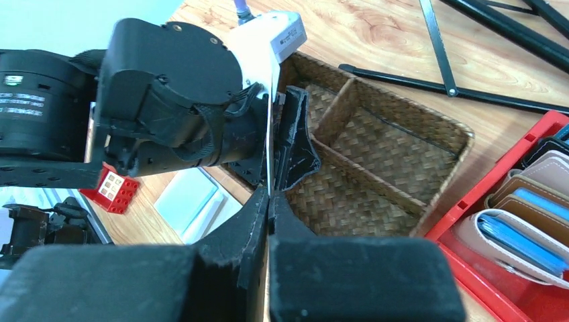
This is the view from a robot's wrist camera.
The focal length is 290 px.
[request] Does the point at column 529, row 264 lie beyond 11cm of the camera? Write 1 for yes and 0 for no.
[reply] 1
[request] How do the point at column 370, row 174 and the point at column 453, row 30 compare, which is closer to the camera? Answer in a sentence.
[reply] Out of the point at column 370, row 174 and the point at column 453, row 30, closest to the camera is the point at column 370, row 174.
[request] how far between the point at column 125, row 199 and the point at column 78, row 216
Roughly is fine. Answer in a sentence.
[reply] The Euclidean distance from the point at column 125, row 199 to the point at column 78, row 216 measures 11cm.
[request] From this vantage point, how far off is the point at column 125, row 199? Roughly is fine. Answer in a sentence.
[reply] The point at column 125, row 199 sits 50cm from the camera.
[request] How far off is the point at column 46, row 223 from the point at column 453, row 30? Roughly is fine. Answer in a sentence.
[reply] The actual distance between the point at column 453, row 30 and the point at column 46, row 223 is close to 67cm.
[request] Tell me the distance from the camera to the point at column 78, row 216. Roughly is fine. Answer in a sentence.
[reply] The camera sees the point at column 78, row 216 at a depth of 52cm.
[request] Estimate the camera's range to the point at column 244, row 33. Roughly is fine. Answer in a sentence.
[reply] The distance between the camera and the point at column 244, row 33 comes out to 23cm.
